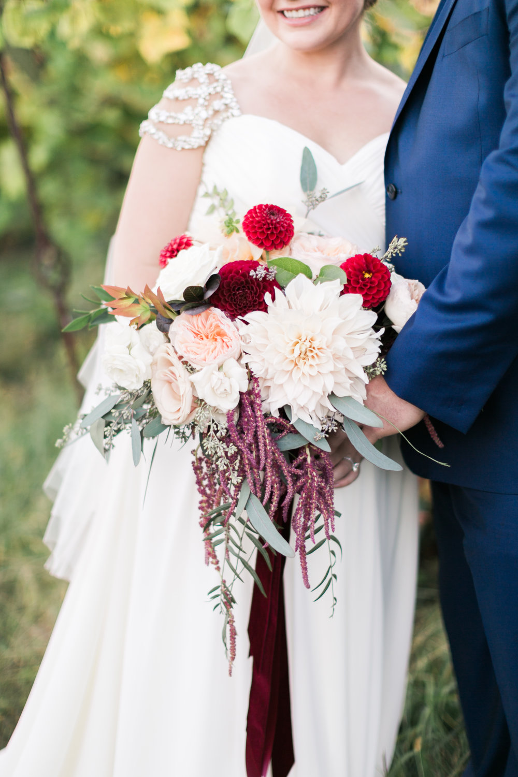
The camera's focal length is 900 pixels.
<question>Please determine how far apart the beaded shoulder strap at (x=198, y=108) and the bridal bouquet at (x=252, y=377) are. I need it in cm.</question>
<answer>The vector from the beaded shoulder strap at (x=198, y=108) to the bridal bouquet at (x=252, y=377) has a length of 46.2 centimetres.</answer>
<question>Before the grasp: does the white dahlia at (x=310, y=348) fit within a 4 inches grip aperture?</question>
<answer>no</answer>
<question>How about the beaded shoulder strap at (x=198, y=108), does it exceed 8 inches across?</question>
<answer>no</answer>
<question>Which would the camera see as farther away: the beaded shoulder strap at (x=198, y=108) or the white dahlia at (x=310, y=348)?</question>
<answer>Between the beaded shoulder strap at (x=198, y=108) and the white dahlia at (x=310, y=348), the more distant from the lens is the beaded shoulder strap.</answer>
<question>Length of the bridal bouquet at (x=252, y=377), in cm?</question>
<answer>The real-world length of the bridal bouquet at (x=252, y=377) comes to approximately 63.6 centimetres.</answer>
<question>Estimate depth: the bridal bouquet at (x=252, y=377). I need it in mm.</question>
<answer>The bridal bouquet at (x=252, y=377) has a depth from the camera of 1134 millimetres.</answer>
